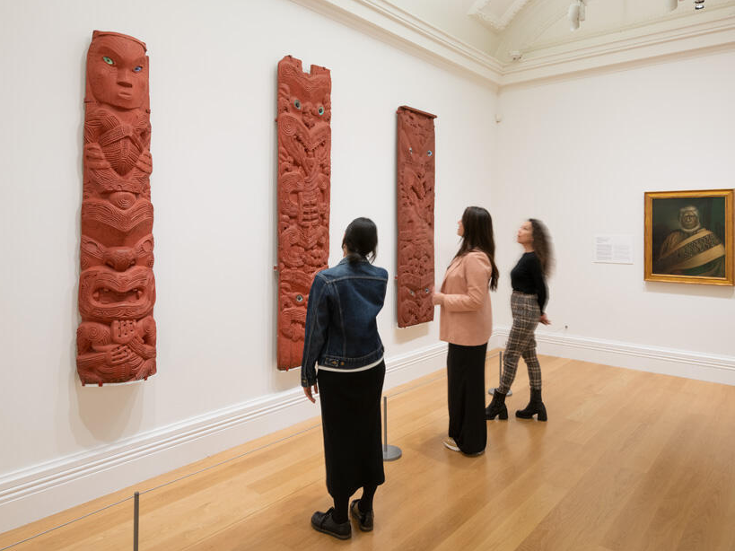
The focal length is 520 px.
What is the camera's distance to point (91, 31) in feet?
11.2

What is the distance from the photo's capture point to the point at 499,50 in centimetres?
791

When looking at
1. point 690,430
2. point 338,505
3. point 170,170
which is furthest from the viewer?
point 690,430

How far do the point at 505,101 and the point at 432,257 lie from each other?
3.17m

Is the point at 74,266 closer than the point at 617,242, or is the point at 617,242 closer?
the point at 74,266

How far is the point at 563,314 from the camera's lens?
7.48 m

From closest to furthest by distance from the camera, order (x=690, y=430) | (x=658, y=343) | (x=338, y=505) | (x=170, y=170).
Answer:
(x=338, y=505) < (x=170, y=170) < (x=690, y=430) < (x=658, y=343)

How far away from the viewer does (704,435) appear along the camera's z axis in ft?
14.8

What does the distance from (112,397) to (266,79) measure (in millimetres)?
2782

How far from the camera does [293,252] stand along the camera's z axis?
4.55m

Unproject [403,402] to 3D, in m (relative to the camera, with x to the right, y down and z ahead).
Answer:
(0.38, 1.32, 5.46)

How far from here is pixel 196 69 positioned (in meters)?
4.00

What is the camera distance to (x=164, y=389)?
12.8 ft

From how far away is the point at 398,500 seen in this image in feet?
11.3

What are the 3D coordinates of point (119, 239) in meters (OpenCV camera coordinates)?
(-1.59, -0.24, 3.42)

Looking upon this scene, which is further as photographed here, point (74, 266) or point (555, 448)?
point (555, 448)

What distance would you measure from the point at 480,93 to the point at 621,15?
2.04 metres

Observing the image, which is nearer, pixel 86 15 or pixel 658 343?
pixel 86 15

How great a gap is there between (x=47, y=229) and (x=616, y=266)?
21.3ft

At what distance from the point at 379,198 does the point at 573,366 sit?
3.54 meters

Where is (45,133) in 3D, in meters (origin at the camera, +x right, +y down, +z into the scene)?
(-1.96, -0.87, 3.24)

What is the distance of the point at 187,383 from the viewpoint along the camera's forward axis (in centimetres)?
405

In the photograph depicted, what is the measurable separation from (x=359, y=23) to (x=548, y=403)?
4.38 meters
